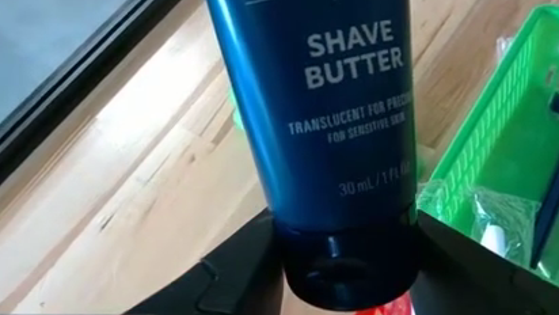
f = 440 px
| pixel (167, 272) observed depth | 11.0 inches. |
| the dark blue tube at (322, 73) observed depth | 2.9 inches. |
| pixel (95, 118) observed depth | 14.4 inches. |
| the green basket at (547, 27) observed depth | 9.5 inches. |
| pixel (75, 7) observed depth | 80.4 inches. |
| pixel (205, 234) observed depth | 11.3 inches. |
